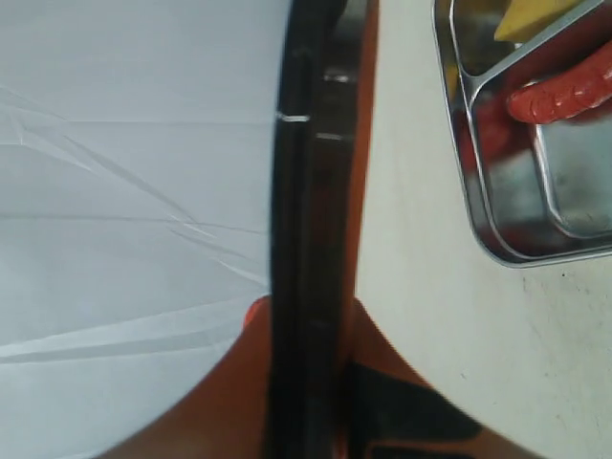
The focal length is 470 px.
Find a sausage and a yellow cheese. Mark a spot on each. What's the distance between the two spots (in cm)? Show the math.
Sausage: pixel (580, 88), depth ≈ 28.1 cm
Yellow cheese: pixel (528, 18), depth ≈ 30.8 cm
Offset in the image plane ≈ 5.5 cm
Depth offset = 30.8 − 28.1 = 2.7 cm
Distance = √(offset in the image plane² + depth offset²) = √(5.5² + 2.7²) = 6.1 cm
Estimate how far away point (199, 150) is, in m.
0.676
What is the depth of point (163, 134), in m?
0.658
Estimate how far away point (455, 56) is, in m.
0.351
